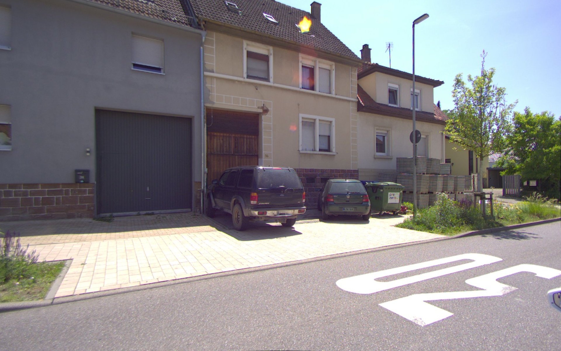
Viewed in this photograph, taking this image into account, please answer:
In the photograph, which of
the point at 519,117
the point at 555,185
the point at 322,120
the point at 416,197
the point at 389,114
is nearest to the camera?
the point at 416,197

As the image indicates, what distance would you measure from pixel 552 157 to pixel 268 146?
21.9m

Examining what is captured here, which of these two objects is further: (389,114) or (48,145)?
(389,114)

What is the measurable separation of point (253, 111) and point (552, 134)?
24.3 metres

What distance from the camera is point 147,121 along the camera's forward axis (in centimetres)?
1081

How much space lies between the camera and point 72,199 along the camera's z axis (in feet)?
30.4

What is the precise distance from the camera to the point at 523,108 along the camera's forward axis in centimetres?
2357

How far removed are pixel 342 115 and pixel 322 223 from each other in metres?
7.81

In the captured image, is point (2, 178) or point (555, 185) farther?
point (555, 185)

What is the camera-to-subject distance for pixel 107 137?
10.1 metres

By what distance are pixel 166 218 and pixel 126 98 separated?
4258 millimetres

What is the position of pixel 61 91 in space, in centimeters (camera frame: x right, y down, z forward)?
(-692, -259, 901)

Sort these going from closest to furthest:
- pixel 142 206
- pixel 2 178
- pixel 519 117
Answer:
pixel 2 178 < pixel 142 206 < pixel 519 117

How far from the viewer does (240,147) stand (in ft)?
41.7

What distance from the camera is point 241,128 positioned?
12618 millimetres

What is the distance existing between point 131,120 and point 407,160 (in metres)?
12.6

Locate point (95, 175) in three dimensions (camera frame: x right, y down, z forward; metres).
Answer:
(-6.45, -0.06, 9.92)

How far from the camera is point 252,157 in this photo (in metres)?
13.0

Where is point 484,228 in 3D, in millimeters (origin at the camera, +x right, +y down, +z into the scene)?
(6010, 1464, 8544)

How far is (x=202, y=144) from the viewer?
11.2 meters

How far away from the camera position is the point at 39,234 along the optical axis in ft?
22.3

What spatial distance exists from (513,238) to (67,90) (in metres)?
13.5

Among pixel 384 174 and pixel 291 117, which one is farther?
pixel 384 174
